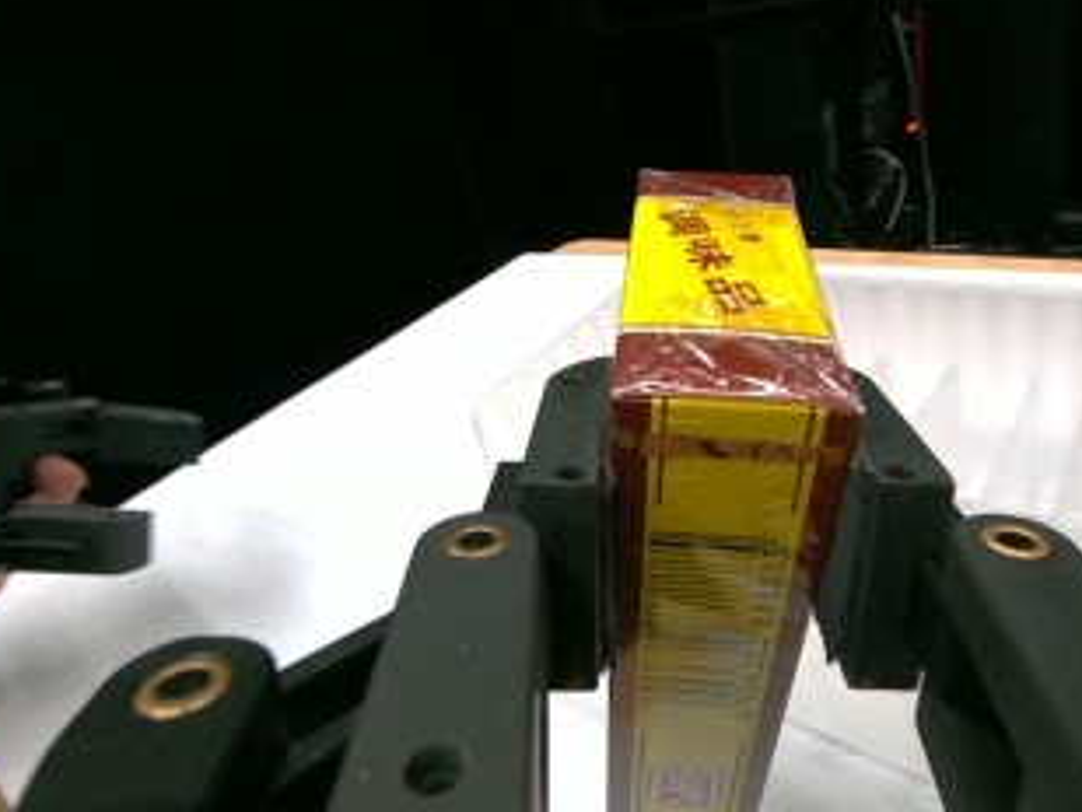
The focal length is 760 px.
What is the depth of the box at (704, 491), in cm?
8.1
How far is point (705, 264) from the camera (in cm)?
9.7
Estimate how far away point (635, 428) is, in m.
0.077
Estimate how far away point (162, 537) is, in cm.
42.8
